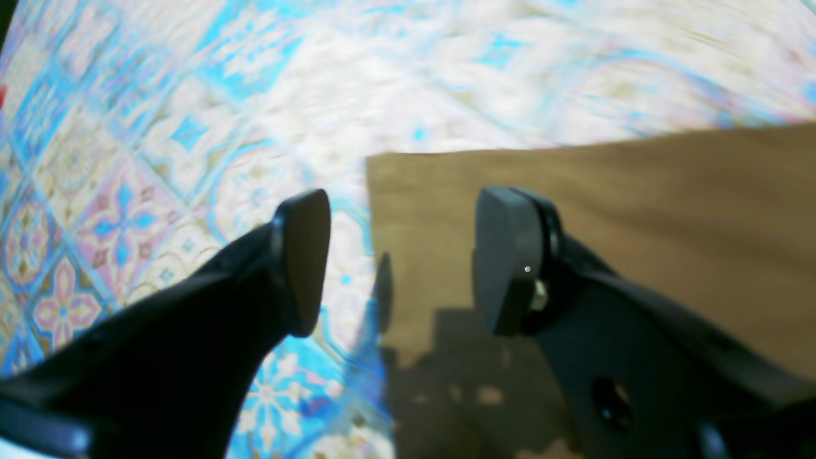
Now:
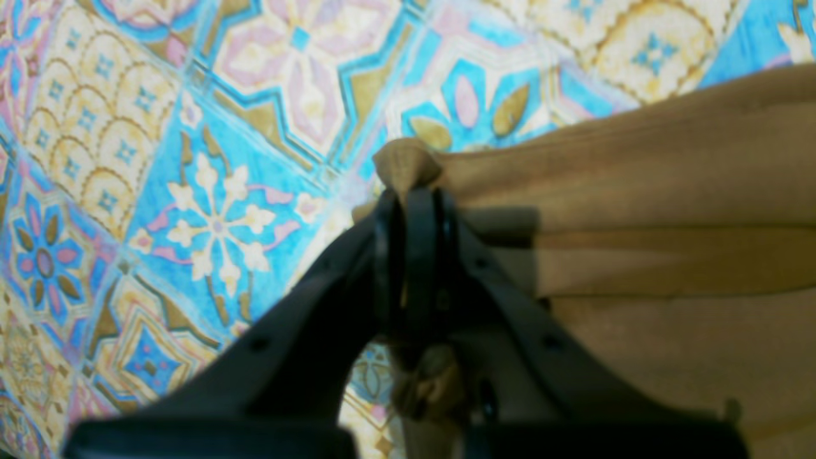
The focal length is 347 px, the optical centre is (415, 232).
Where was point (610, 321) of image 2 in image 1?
out of view
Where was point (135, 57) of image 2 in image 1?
hidden
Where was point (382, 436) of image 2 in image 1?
out of view
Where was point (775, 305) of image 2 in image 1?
out of view
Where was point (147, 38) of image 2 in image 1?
hidden
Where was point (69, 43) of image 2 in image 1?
[187, 249]
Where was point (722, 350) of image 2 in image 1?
out of view
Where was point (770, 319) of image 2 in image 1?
out of view
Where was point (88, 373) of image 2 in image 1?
out of view
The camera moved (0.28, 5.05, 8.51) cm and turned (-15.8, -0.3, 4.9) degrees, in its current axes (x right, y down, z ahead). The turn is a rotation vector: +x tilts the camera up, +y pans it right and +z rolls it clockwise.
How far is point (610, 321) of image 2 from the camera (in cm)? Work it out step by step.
Match in image 1: out of view, so can't triangulate
Depth by eye ≈ 11.6 cm
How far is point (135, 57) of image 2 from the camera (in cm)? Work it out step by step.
Match in image 1: hidden, so can't triangulate
Depth by eye ≈ 15.9 cm
